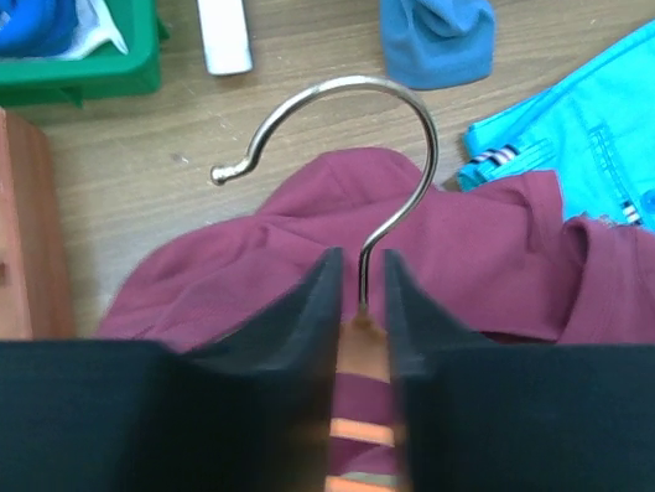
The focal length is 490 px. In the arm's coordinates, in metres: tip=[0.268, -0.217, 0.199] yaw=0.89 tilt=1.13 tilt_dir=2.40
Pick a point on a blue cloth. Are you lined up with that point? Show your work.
Blue cloth: pixel (648, 133)
Spot straight below the gripper: (336, 295)
Offset right in the picture ≈ 0.220 m
Offset up in the picture ≈ 0.114 m
Picture right, in the arm's axes = (cos(yaw), sin(yaw)) = (cos(0.89), sin(0.89)) = (0.629, 0.777)
Picture up, in the arm's axes = (-sin(yaw), cos(yaw)) = (-0.777, 0.629)
Move = offset right × picture right + offset up × picture up = 0.220 × (0.629, 0.777) + 0.114 × (-0.777, 0.629) = (0.050, 0.243) m
New position = tip + move = (0.268, -0.217) + (0.050, 0.243) = (0.318, 0.026) m
Distance to move = √(0.050² + 0.243²) = 0.248 m
Lined up (within 0.02 m)? 0.248 ≥ 0.02, so no
